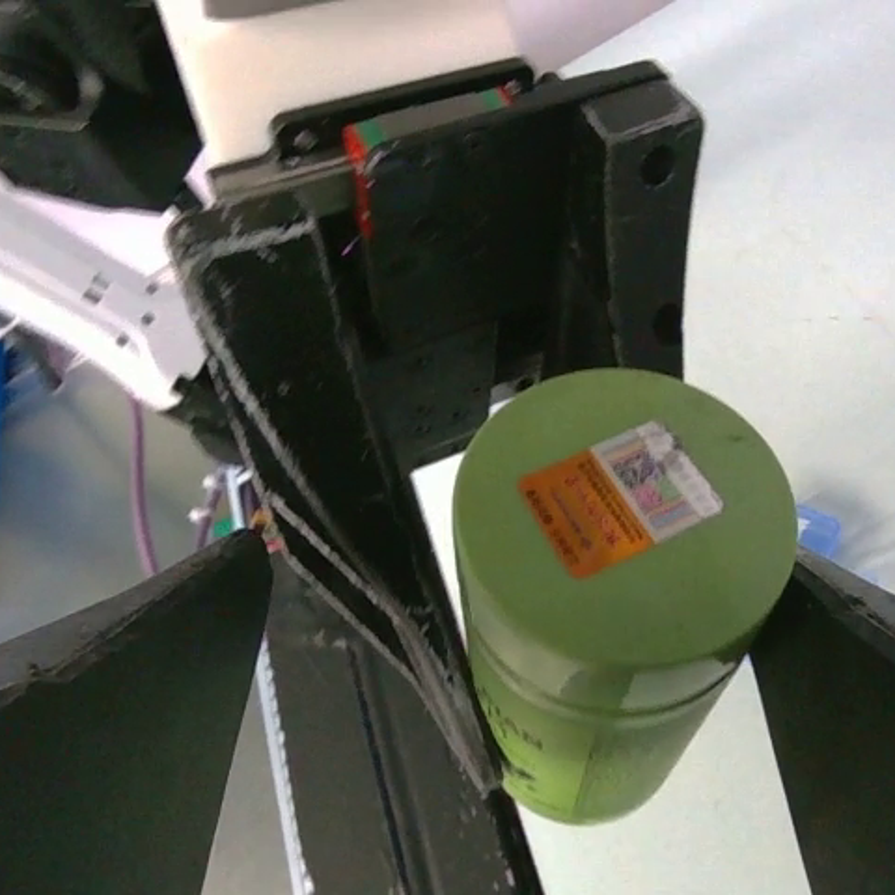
the green bottle seen at (621, 489) depth estimate: 11.4 centimetres
sideways offset of the green bottle seen at (621, 489) from fingertips: 1.7 centimetres to the right
